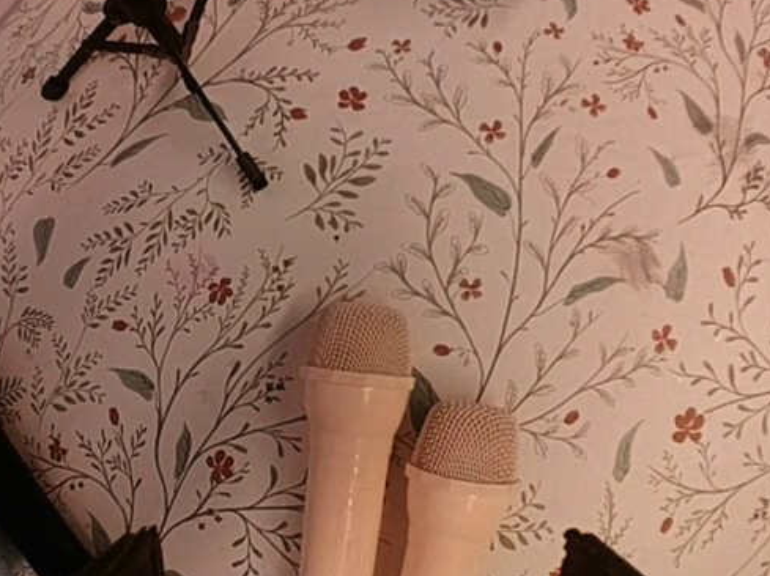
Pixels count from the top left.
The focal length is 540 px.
Which side of centre, right or left, is the only one the part of the black stand at [137, 0] is present in?
Answer: Left.
Would taping a card over the left half of the image leave the black stand at [137, 0] mostly uncovered?
Answer: No.
